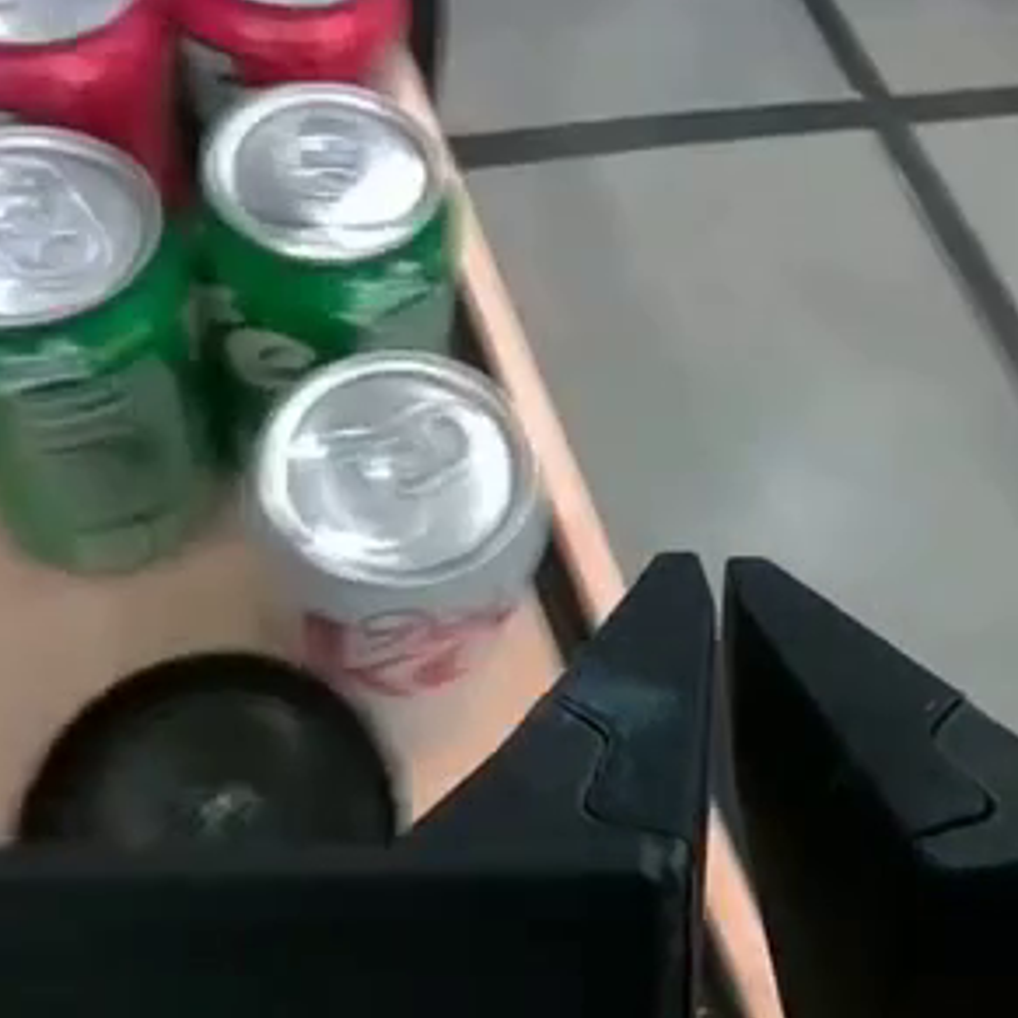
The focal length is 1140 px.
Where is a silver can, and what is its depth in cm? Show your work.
Location: (400, 519)
Edge pixels: (283, 594), (539, 491)
Size in the image = sqrt((539 - 283)^2 + (594 - 491)^2) = 276 px
True size: about 5.5 cm
Distance from the camera = focal length * true size / size in the image = 1140 * 5.5 / 276 = 22.7 cm
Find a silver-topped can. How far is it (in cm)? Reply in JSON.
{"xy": [26, 257], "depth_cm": 23.9}
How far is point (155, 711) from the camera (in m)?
0.169
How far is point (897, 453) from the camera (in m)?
1.647
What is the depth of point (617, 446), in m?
1.557
